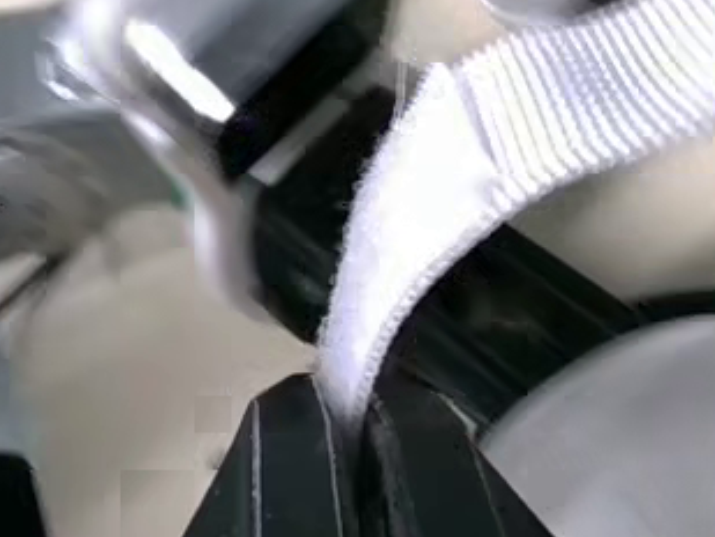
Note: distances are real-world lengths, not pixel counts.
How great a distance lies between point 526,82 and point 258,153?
0.246ft

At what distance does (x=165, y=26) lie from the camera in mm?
121

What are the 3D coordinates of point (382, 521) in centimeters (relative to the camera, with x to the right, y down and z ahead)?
(0.2, 2.0, 7.1)

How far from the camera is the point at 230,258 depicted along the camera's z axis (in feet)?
0.58

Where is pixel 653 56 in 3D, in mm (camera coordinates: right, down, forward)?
(25, -18, 82)

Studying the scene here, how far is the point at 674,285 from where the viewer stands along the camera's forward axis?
20.1 cm

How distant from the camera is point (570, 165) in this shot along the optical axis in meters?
0.08

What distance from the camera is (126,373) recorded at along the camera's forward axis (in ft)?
0.93

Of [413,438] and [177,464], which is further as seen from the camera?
[177,464]

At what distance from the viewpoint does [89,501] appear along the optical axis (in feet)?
0.86

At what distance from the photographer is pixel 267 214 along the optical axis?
0.17m

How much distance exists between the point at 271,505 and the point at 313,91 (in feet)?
0.30

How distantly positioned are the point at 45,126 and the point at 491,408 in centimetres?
13.4

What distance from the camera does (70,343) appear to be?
0.31 meters

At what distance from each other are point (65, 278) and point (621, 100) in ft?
0.92

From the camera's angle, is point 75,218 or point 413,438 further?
point 75,218

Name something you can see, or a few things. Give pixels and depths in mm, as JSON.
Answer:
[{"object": "white strap", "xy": [616, 68], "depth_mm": 83}]
